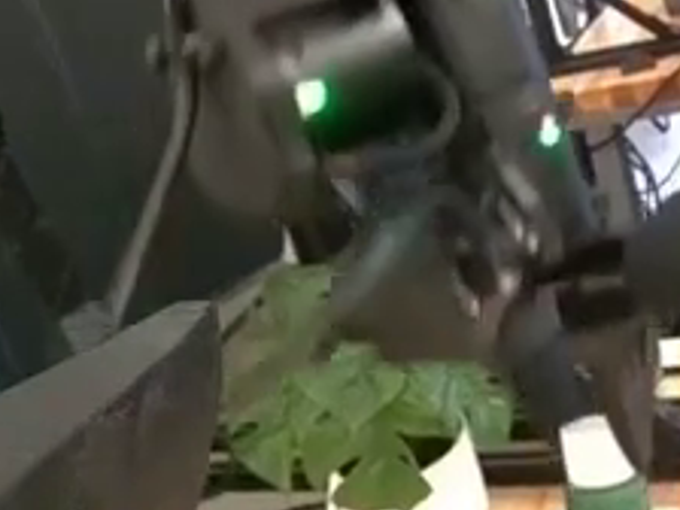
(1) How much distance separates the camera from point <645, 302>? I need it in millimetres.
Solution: 319
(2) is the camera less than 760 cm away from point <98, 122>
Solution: Yes
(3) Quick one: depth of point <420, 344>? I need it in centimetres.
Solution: 32.6
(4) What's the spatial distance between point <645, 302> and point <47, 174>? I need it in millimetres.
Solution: 2947
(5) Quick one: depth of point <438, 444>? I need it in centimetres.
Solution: 63.1
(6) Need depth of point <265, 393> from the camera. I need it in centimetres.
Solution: 59.5
